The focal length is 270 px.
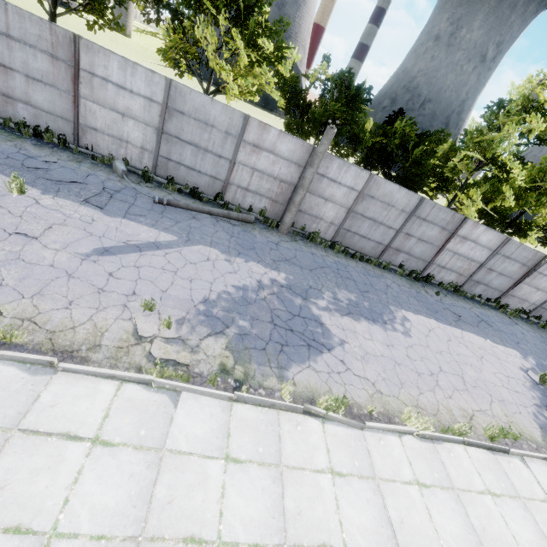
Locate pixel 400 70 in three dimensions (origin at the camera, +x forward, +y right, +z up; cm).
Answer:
(7312, 3393, 5427)

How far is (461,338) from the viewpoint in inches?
450

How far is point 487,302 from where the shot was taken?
1662cm

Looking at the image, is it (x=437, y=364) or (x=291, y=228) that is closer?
(x=437, y=364)

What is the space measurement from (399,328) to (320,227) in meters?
6.05

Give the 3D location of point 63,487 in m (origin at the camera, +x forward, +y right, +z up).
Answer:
(3.51, -2.70, -2.75)

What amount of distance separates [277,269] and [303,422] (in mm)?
5360

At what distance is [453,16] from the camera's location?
63531 mm

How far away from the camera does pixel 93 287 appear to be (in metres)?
6.10

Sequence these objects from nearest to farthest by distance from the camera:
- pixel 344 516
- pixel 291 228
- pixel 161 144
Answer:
pixel 344 516, pixel 161 144, pixel 291 228

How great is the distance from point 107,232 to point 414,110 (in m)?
84.0

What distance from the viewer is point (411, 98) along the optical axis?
228ft

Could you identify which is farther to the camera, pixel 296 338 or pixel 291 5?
pixel 291 5

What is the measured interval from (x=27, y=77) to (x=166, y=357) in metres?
11.8

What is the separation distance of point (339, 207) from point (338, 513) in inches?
444

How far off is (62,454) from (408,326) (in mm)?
10409

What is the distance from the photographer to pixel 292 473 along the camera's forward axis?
4734 millimetres

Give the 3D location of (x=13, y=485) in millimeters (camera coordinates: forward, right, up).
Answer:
(3359, -3197, -2598)

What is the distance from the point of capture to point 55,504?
3.37 meters

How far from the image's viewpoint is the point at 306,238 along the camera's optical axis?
43.5 feet

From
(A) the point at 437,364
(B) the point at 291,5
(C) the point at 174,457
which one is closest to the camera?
(C) the point at 174,457

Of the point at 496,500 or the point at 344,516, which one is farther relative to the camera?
the point at 496,500

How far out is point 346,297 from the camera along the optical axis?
10258mm
